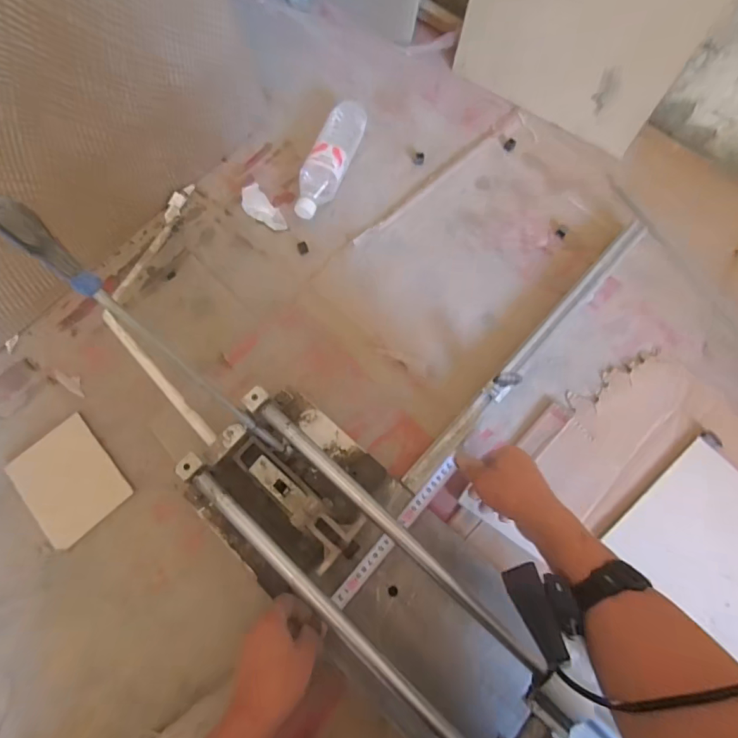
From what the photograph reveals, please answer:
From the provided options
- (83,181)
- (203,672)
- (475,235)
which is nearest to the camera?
(203,672)

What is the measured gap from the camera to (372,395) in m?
0.64

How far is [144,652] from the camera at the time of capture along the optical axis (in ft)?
1.68

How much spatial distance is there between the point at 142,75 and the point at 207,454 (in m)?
0.52

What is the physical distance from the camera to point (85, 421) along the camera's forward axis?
604 millimetres

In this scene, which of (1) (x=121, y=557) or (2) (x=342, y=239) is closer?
(1) (x=121, y=557)

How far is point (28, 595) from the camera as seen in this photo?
0.52 metres

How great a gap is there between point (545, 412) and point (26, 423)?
72.6cm

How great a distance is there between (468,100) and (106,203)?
655 mm

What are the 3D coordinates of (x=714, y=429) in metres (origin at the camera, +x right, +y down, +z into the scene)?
(0.453, 0.077, 0.616)

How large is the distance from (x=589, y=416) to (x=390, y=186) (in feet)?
1.54

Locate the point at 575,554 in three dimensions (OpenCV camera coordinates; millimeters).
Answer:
(166, 150, 378)

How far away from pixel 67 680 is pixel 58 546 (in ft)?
0.48

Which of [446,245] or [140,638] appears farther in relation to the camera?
[446,245]

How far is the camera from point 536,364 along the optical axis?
25.29 inches

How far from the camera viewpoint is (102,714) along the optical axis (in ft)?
1.61

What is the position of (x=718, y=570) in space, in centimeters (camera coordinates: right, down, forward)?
(40.7, 23.4, 55.4)

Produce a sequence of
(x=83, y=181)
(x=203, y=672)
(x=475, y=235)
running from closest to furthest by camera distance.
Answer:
(x=203, y=672) < (x=83, y=181) < (x=475, y=235)

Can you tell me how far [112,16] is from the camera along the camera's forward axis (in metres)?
0.51

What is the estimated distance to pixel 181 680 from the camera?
50.3 cm

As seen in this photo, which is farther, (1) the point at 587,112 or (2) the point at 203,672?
(1) the point at 587,112

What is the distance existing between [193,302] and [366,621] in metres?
0.49

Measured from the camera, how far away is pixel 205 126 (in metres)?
0.69
